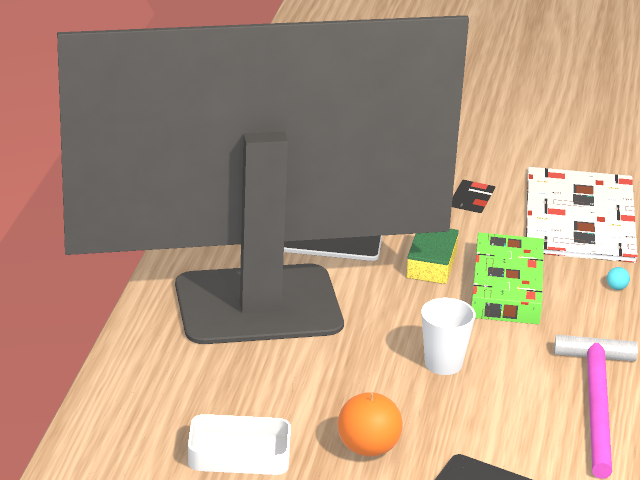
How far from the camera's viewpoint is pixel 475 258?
9.075 feet

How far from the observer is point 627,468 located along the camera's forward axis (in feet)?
7.832

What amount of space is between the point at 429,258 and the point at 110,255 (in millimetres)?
1630

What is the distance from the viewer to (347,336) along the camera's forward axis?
2603 mm

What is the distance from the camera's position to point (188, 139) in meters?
2.489

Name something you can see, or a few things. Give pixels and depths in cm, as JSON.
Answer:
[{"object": "ball", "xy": [618, 278], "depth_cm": 270.7}, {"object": "card", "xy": [472, 196], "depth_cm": 293.0}]

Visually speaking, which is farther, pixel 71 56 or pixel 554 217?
pixel 554 217

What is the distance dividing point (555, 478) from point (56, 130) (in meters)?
2.560

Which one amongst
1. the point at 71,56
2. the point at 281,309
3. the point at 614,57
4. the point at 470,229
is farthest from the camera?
the point at 614,57

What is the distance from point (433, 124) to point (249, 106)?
25.3cm

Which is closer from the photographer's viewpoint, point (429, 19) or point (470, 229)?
point (429, 19)

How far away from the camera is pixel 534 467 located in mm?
2381

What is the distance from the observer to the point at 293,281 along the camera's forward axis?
269.4cm

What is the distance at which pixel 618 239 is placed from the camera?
9.272ft

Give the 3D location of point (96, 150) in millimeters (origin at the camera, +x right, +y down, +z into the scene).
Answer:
(-291, -117, 2474)

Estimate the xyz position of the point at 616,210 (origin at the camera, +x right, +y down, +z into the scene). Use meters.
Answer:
(0.452, -0.045, 2.896)

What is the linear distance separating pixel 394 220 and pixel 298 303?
179 mm

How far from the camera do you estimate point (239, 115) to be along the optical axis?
2.484 meters
